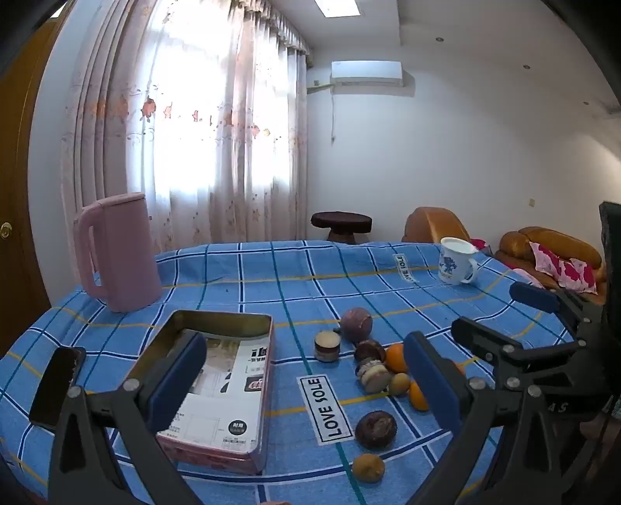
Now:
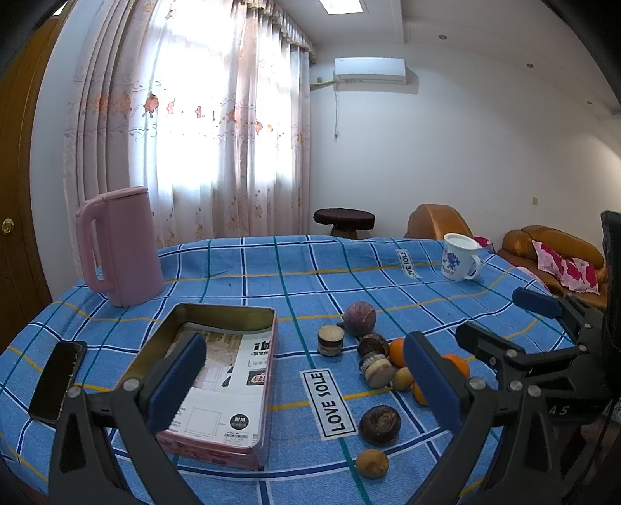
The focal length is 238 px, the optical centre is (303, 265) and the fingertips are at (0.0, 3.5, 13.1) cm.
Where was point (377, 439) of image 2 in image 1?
[374, 443]
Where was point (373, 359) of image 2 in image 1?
[369, 365]
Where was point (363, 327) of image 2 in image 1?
[359, 333]
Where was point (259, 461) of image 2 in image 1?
[257, 466]
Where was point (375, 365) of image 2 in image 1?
[372, 371]
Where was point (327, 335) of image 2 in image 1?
[323, 342]
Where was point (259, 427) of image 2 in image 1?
[257, 433]
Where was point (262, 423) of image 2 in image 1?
[260, 429]
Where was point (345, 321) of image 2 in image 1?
[342, 327]
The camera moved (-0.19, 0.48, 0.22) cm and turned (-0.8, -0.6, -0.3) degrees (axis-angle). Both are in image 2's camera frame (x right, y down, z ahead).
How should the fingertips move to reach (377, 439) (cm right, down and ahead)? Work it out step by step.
Same point in image 1: (374, 443)
Lens distortion: too large to triangulate
Depth: about 16.2 cm
Right of the camera: about 6.6 cm
Down from the camera: about 15.4 cm
Offset = (right, down, depth) - fingertips = (6.6, 15.4, 16.2) - (0.0, 3.5, 13.1) = (6.6, 11.9, 3.1) cm
Is that point where the fingertips would close? no
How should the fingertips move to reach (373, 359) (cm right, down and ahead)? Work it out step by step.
Same point in image 1: (369, 365)
Lens distortion: small
Corrected for the turn = (369, 365) rotated by (0.8, 0.6, 0.3) degrees = (371, 362)
Disparity in y = 362 - 359 = 3 px, too small to triangulate
Depth: about 24.3 cm
Right of the camera: about 7.8 cm
Down from the camera: about 10.5 cm
Offset = (right, down, depth) - fingertips = (7.8, 10.5, 24.3) - (0.0, 3.5, 13.1) = (7.8, 7.0, 11.2) cm
Is that point where the fingertips would close? no
